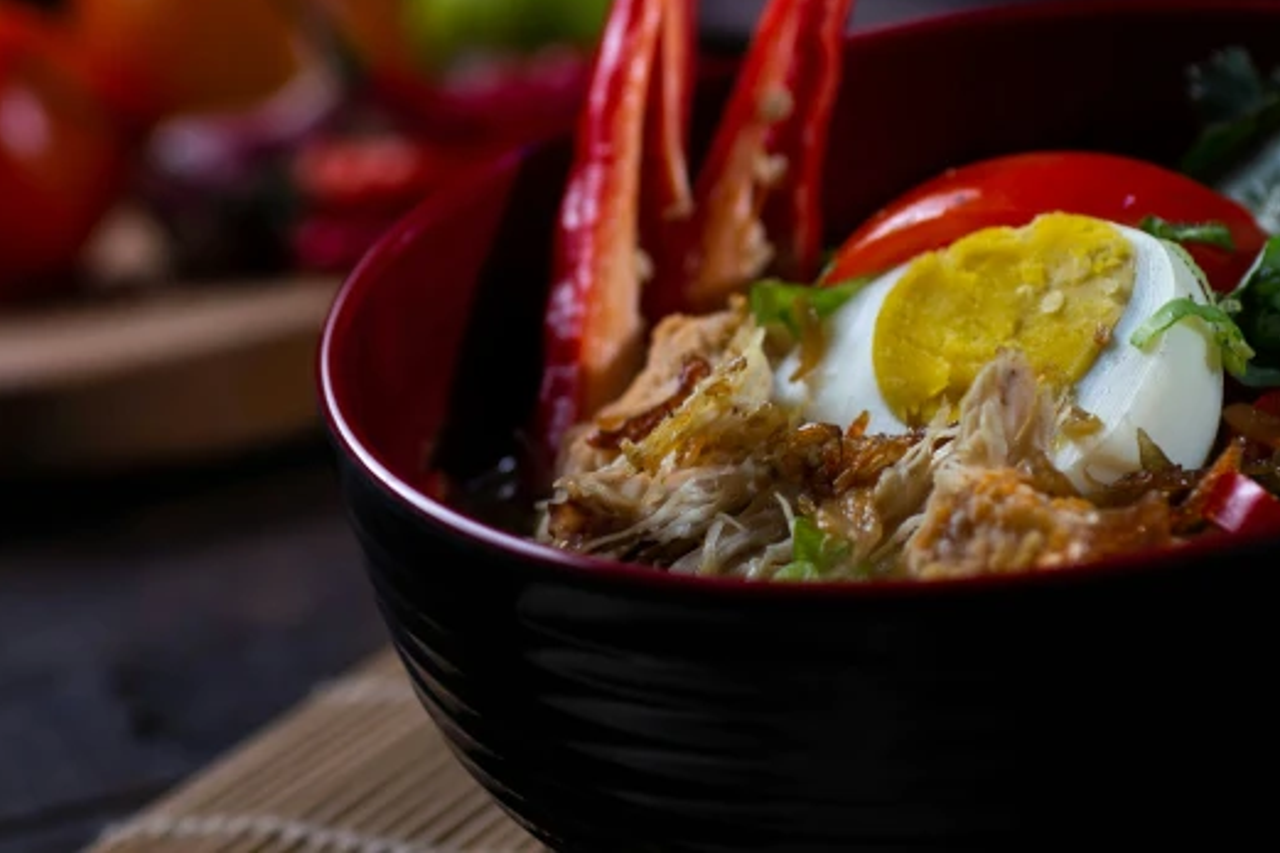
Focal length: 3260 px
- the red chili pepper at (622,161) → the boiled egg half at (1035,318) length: 6.9 centimetres
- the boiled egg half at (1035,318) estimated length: 5.2 centimetres
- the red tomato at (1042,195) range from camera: 42.3 centimetres
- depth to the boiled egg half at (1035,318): 40.1 centimetres
